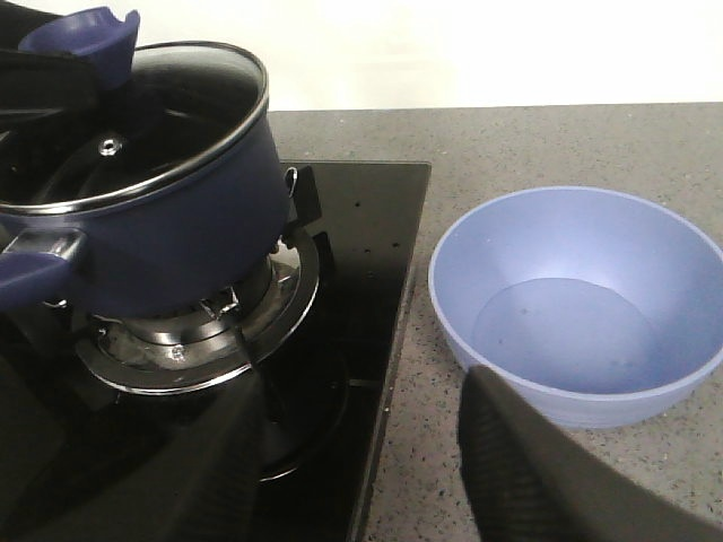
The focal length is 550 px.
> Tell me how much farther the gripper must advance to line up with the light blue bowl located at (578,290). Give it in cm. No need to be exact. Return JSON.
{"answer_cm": 22}
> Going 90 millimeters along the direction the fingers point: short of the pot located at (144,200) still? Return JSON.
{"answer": true}
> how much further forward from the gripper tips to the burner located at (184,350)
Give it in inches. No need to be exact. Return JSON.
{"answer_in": 9}
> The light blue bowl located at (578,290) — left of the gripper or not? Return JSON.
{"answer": false}
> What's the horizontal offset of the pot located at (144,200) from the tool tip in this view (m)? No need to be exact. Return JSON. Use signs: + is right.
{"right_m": -0.10}
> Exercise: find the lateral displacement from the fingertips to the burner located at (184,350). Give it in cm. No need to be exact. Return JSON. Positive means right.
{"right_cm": -11}
